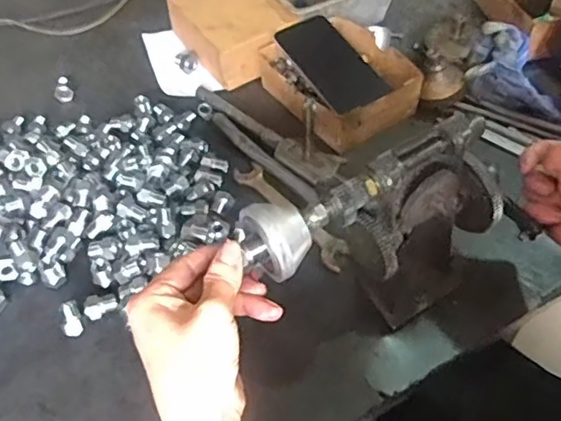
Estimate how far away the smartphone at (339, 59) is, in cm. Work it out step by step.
Opposite edges: (290, 25), (366, 105)
Actual size across the view ≈ 13.8 cm
Apparent size = √((366 − 290)² + (105 − 25)²) = 110 px
Focal length ≈ 570 px
Distance from the camera = focal length × actual size / apparent size = 570 × 13.8 / 110 = 71.5 cm
